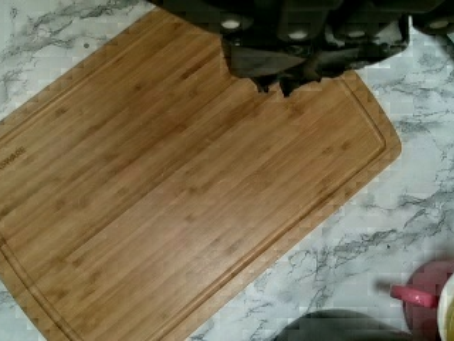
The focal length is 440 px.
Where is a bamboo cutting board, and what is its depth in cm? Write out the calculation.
Position in the image: (175, 185)
Edges: (89, 57), (254, 278)
Size in the image = √((254 − 89)² + (278 − 57)²) = 276 px
Physical size ≈ 29.5 cm
Distance = focal length × physical size / size in the image = 440 × 29.5 / 276 = 47.0 cm
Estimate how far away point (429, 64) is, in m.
0.50
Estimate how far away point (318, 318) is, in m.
0.43
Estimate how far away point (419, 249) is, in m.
0.47
